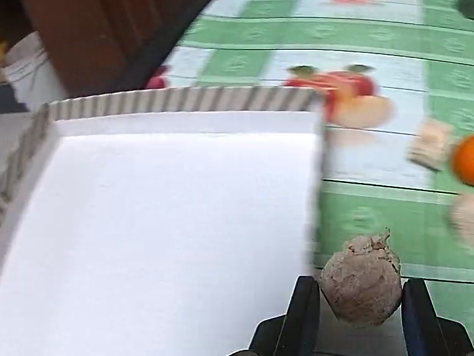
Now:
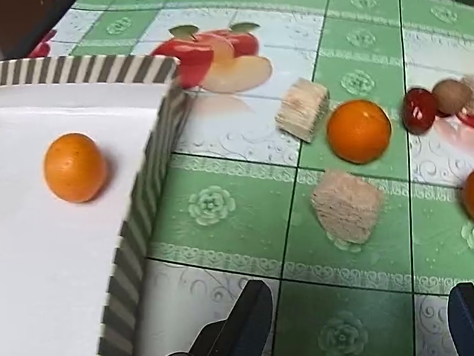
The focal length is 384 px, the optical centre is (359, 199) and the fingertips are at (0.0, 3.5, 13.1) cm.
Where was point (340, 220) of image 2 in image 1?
out of view
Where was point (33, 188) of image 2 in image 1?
[179, 207]
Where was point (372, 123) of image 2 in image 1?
out of view
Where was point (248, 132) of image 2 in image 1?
[384, 162]
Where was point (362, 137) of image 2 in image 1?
out of view
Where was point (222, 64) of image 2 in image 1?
[347, 102]
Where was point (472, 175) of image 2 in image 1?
out of view
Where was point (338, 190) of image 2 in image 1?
[473, 208]
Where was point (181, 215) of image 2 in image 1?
[339, 231]
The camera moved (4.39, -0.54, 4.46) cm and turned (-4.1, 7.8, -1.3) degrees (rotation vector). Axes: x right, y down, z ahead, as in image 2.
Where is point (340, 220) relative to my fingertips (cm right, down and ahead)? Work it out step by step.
Same point in image 1: out of view, so can't triangulate
Estimated depth ≈ 16.7 cm
Right of the camera = (x − centre x) × depth / focal length = (340 − 359) × 16.7 / 384 = -0.8 cm
Down from the camera = (y − centre y) × depth / focal length = (220 − 199) × 16.7 / 384 = 0.9 cm
From the fingertips = (right, down, depth) − fingertips = (-0.8, 0.9, 16.7) − (0.0, 3.5, 13.1) = (-0.8, -2.6, 3.6) cm
Between the fingers? no
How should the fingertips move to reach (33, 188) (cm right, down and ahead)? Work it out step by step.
Same point in image 1: (179, 207)
Lens distortion: too large to triangulate
Estimated depth ≈ 15.3 cm
Right of the camera ≈ -17.7 cm
Down from the camera ≈ -0.6 cm
From the fingertips = (right, down, depth) − fingertips = (-17.7, -0.6, 15.3) − (0.0, 3.5, 13.1) = (-17.7, -4.1, 2.2) cm
Between the fingers? no
